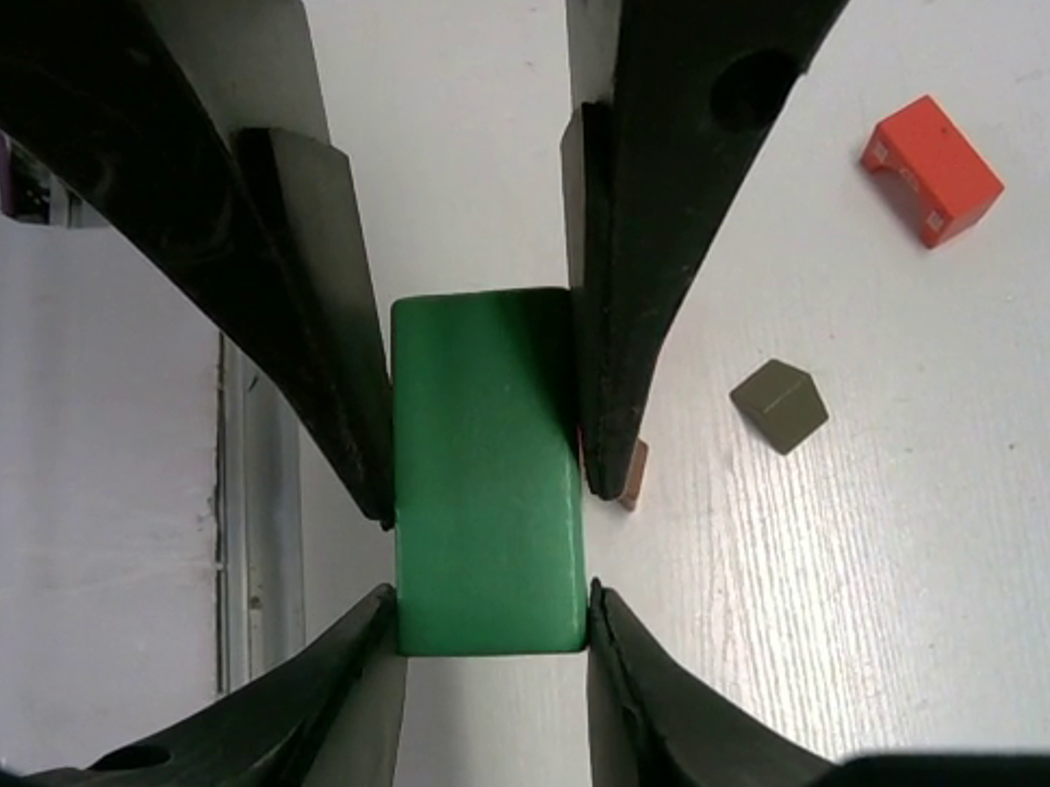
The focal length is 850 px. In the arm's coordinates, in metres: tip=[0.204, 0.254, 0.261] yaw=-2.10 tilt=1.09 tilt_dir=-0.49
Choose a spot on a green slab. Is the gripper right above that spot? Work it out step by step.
Green slab: pixel (489, 493)
Spot straight below the gripper: (500, 601)
Gap right in the image ≈ -0.001 m
Gap up in the image ≈ 0.015 m
Image right, in the arm's axes = (cos(yaw), sin(yaw)) = (cos(-2.10), sin(-2.10)) = (-0.505, -0.863)
Image up, in the arm's axes = (-sin(yaw), cos(yaw)) = (0.863, -0.505)
Move = gap right × image right + gap up × image up = -0.001 × (-0.505, -0.863) + 0.015 × (0.863, -0.505) = (0.013, -0.007) m
Goal = tip + move = (0.204, 0.254) + (0.013, -0.007) = (0.217, 0.247) m
Distance to move = √(0.013² + (-0.007)²) = 0.015 m
Lined up (within 0.02 m)? 0.015 < 0.02, so yes
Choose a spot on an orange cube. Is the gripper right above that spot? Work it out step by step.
Orange cube: pixel (914, 142)
Spot straight below the gripper: (500, 601)
Gap right in the image ≈ 0.165 m
Gap up in the image ≈ 0.233 m
Image right, in the arm's axes = (cos(yaw), sin(yaw)) = (cos(-2.10), sin(-2.10)) = (-0.505, -0.863)
Image up, in the arm's axes = (-sin(yaw), cos(yaw)) = (0.863, -0.505)
Move = gap right × image right + gap up × image up = 0.165 × (-0.505, -0.863) + 0.233 × (0.863, -0.505) = (0.118, -0.260) m
Goal = tip + move = (0.204, 0.254) + (0.118, -0.260) = (0.322, -0.006) m
Distance to move = √(0.118² + (-0.260)²) = 0.286 m
Lined up (within 0.02 m)? 0.286 ≥ 0.02, so no
